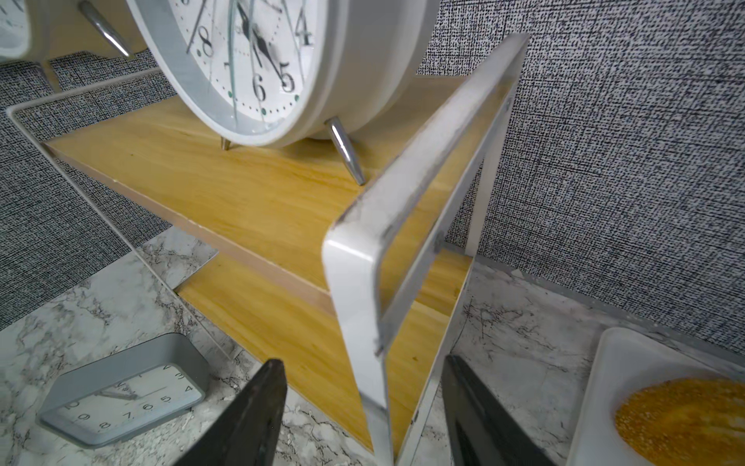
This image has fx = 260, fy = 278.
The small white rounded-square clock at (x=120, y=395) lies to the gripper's left.
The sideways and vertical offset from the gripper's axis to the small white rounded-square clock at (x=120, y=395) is 0.298m left and 0.227m down.
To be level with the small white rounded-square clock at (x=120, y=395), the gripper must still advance 0.133m.
